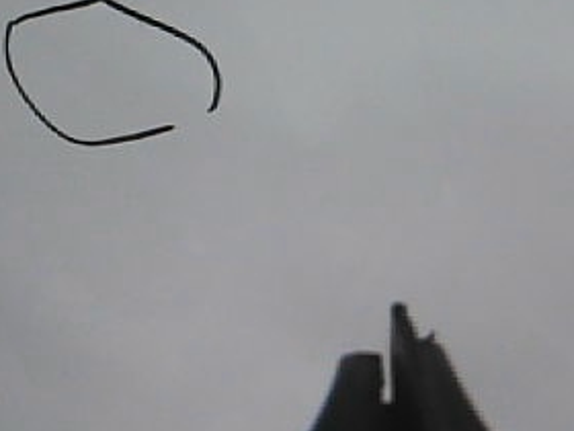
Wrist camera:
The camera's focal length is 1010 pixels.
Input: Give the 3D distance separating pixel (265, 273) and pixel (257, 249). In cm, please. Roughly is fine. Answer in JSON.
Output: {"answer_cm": 1}
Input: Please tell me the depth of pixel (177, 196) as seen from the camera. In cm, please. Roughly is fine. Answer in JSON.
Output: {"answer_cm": 41}
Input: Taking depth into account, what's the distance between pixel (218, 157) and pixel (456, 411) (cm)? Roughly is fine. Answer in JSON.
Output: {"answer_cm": 31}
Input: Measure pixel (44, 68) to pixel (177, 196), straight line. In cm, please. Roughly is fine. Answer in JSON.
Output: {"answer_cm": 8}
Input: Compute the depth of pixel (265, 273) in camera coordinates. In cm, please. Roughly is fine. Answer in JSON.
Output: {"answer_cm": 39}
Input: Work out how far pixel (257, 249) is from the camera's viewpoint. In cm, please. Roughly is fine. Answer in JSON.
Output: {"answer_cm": 39}
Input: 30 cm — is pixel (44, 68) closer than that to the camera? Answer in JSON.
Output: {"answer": false}
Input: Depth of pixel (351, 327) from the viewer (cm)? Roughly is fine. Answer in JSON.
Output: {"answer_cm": 38}
